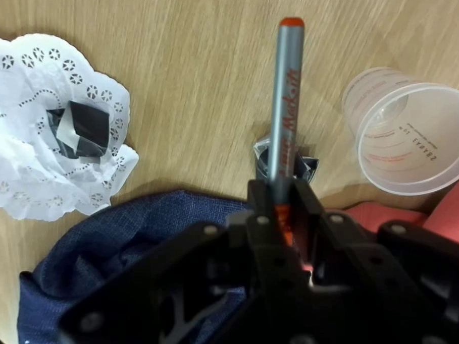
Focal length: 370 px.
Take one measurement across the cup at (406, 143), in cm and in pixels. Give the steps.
Physical span: about 9.2 cm
Opposite edges: (391, 193), (426, 82)
Span in pixels = sqrt((426 - 391)^2 + (193 - 82)^2) = 116 px
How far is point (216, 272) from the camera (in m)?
0.121
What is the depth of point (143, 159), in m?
0.422
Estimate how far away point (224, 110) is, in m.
0.390
